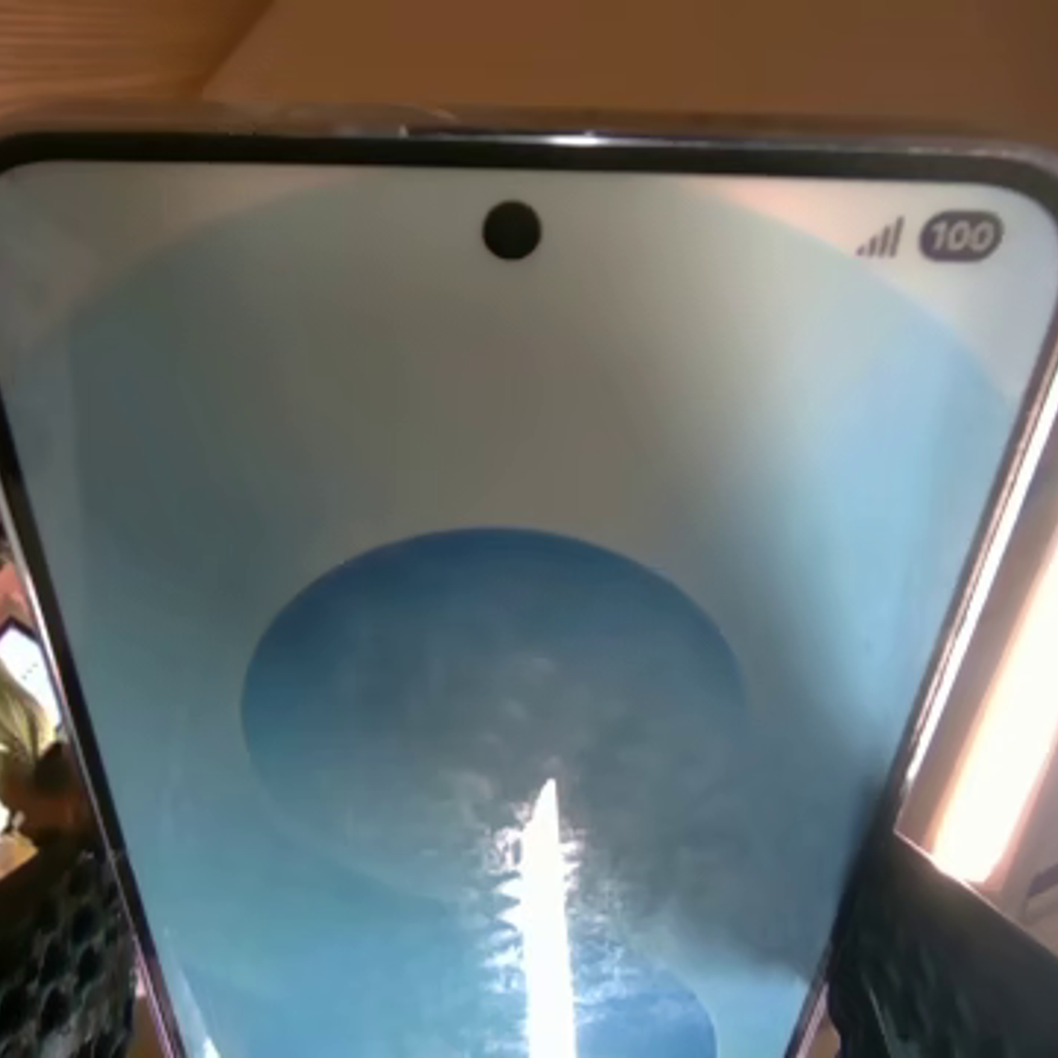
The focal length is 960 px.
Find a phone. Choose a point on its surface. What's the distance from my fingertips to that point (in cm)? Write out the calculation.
Where the fingertips would meet: at (477, 869), depth ≈ 9.5 cm
Phone: at (515, 430), depth ≈ 6.4 cm
Forward = object depth - fingertip depth = 6.4 - 9.5 = -3.1 cm
Right of the fingertips ≈ 0.3 cm
Down from the fingertips ≈ -4.0 cm
Distance = √(forward² + right² + down²) = √((-3.1)² + 0.3² + (-4.0)²) = 5.1 cm
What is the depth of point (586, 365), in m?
0.061
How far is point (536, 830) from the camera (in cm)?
8.2
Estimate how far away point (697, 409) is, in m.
0.063
